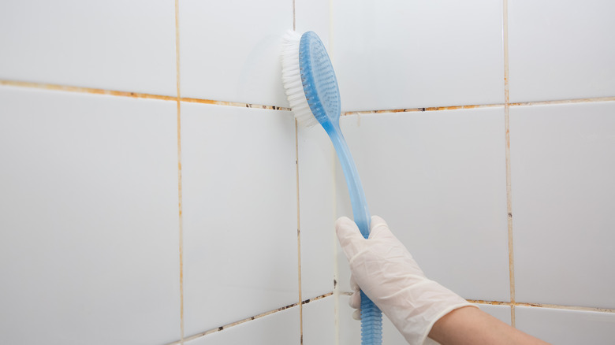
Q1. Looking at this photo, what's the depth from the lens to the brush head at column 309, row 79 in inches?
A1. around 22.8 inches

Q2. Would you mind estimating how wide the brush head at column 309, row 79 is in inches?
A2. around 2.1 inches

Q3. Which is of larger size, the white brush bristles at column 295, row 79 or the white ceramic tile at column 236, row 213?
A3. the white ceramic tile

